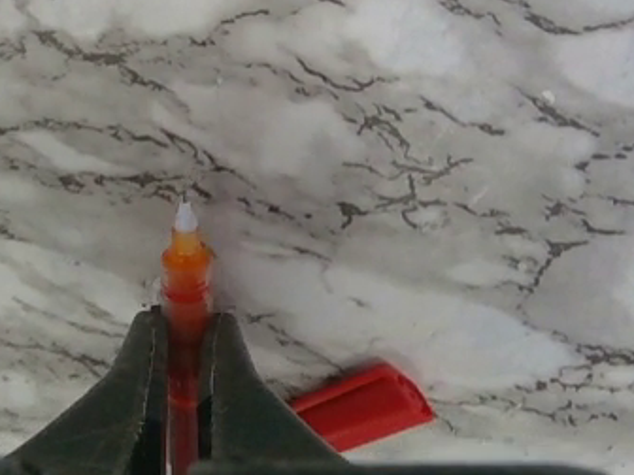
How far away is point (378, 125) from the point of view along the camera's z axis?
0.450ft

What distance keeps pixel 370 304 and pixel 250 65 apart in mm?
57

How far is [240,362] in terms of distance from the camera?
0.11 m

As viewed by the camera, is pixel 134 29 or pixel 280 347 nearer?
pixel 134 29

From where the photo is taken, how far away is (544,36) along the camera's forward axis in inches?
5.13

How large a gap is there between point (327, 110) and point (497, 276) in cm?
5.0

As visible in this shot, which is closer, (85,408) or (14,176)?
(85,408)

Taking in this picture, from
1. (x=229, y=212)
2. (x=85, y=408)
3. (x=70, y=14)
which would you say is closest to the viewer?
(x=85, y=408)

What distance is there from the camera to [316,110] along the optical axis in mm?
135

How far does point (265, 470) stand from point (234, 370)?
75 millimetres

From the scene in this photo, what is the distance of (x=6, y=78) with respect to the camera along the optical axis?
129 millimetres

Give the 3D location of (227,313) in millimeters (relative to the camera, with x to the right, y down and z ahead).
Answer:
(-17, 15, 141)

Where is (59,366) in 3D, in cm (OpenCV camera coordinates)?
(-5.9, 3.0, 16.3)

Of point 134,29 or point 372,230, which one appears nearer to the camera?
point 134,29

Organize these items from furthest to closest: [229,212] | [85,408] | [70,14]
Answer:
1. [229,212]
2. [70,14]
3. [85,408]

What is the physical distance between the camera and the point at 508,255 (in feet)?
0.50

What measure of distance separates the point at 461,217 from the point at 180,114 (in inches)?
2.26

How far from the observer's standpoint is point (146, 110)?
0.13 meters

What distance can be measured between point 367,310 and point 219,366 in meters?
0.06

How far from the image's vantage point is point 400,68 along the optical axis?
13.2cm

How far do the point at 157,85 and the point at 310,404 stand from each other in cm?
7.8

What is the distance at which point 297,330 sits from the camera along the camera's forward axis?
0.524ft

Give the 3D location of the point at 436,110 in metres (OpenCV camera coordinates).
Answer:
(0.021, -0.023, 0.136)
